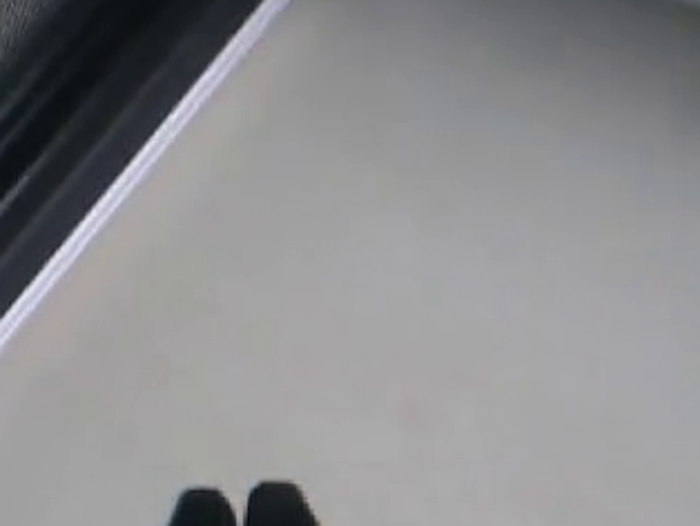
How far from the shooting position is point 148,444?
372 mm

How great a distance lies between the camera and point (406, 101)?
42.3cm

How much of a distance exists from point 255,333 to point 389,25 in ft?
0.463

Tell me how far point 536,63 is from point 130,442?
0.204 m

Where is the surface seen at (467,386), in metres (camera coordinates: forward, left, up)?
(0.361, -0.037, -0.040)

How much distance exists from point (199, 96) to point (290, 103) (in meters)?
0.036

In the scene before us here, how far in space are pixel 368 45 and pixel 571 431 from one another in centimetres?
17.7

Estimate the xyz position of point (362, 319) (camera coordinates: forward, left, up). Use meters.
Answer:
(0.380, -0.004, -0.020)

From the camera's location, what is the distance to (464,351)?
0.367m

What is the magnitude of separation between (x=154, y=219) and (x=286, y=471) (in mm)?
116

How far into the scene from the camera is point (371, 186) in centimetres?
40.7

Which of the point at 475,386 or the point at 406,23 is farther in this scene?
the point at 406,23

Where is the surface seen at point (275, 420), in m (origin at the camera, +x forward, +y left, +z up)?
(0.368, 0.025, -0.053)

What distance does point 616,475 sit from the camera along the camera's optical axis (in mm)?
338

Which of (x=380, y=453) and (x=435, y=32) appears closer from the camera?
(x=380, y=453)

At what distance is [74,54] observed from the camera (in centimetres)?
37.5

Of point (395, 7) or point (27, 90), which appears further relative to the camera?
point (395, 7)

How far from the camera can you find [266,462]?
0.360 meters

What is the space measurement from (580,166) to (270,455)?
0.147 meters

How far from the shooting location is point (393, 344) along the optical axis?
0.374m

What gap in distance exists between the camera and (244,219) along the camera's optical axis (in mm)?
410
